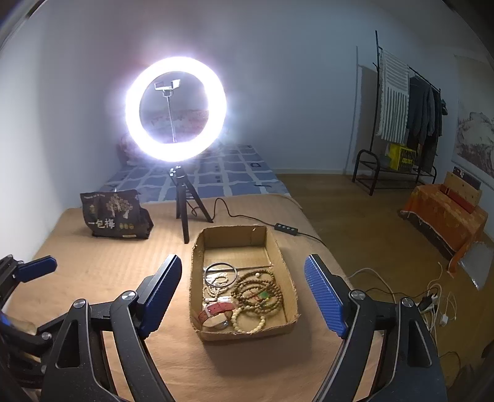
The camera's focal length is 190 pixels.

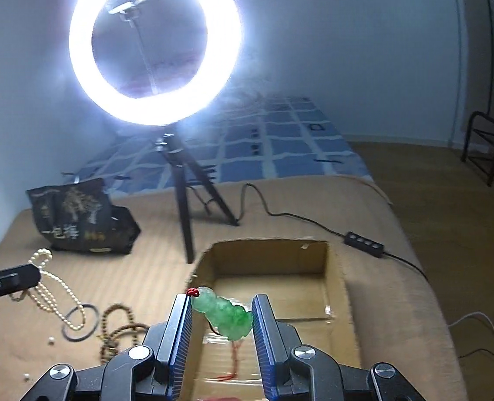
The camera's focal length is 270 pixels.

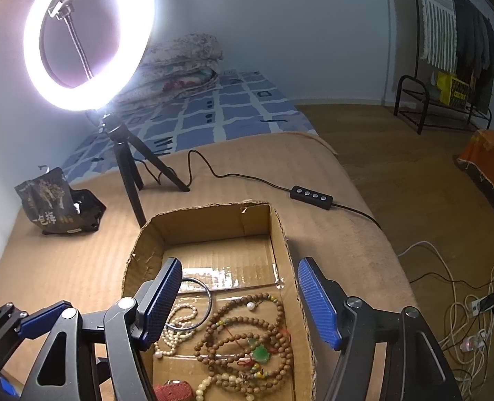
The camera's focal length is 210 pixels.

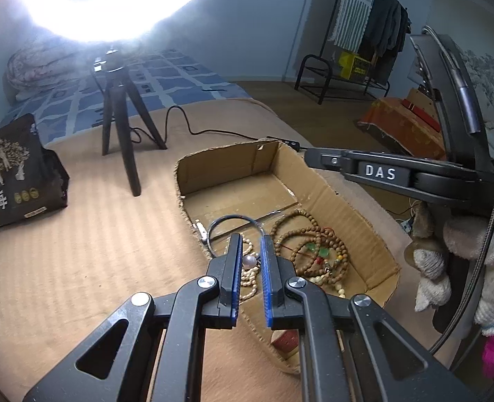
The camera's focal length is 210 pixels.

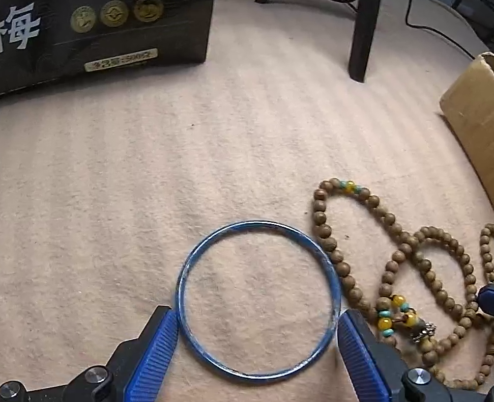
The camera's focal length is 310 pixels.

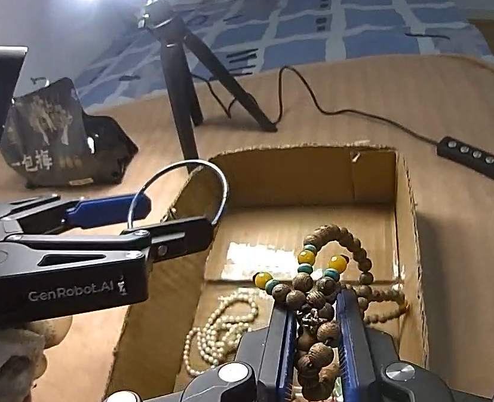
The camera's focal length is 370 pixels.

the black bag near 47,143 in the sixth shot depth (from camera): 0.451 metres
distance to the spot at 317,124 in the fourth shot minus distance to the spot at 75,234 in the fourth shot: 1.097 metres
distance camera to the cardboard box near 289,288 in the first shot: 0.315 metres
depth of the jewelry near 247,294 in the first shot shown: 0.353 metres
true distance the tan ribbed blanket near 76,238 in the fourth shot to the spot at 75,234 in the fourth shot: 0.008 metres
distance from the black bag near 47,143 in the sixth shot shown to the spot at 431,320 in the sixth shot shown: 0.492 metres
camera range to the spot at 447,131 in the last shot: 0.343 metres
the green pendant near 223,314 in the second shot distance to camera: 0.112 metres
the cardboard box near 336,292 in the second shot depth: 0.288 metres
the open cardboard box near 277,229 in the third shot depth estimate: 0.235 metres
